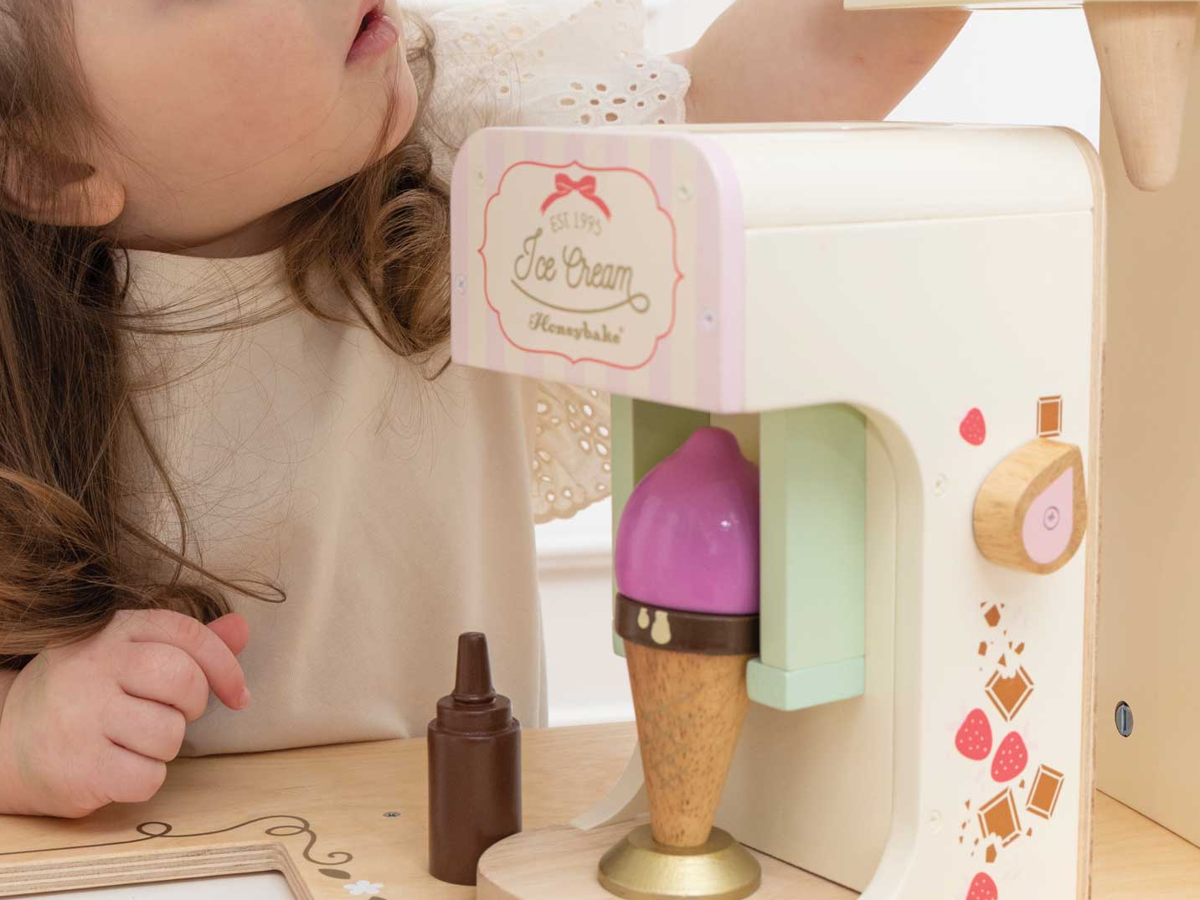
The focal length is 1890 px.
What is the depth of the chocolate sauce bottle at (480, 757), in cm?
61.5
